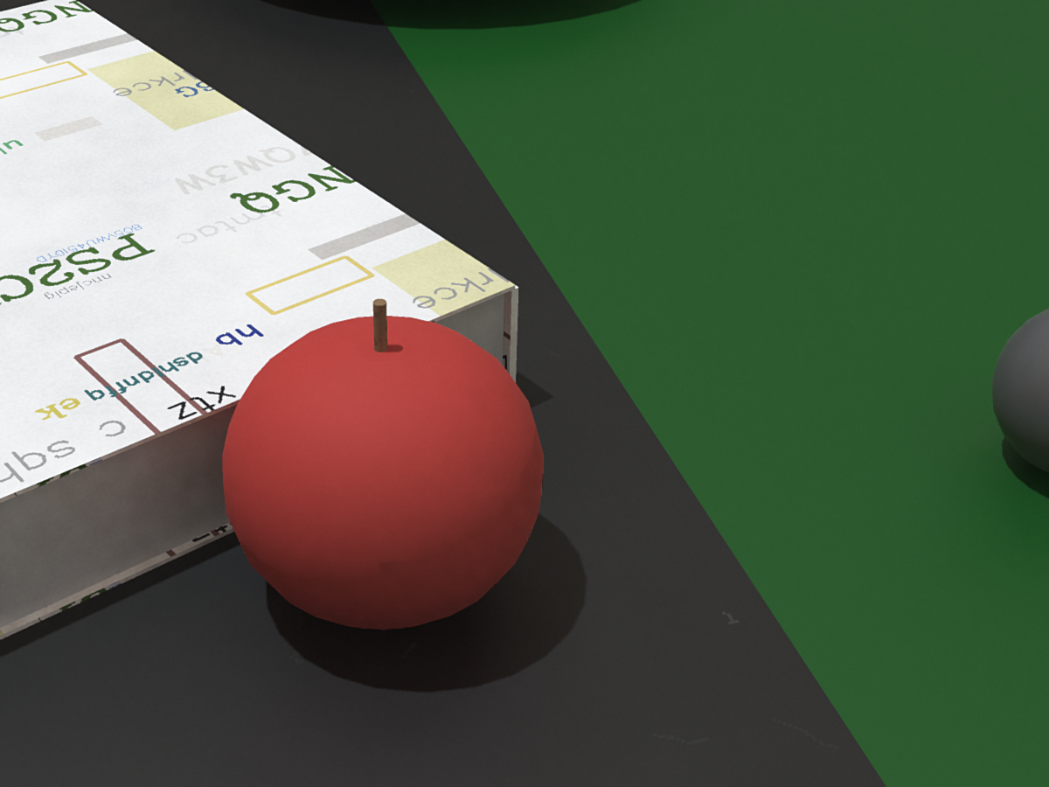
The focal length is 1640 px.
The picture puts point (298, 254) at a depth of 0.380 meters.
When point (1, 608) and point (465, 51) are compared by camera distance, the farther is point (465, 51).
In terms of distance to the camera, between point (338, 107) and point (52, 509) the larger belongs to point (338, 107).
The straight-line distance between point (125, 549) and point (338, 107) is 0.222 meters.
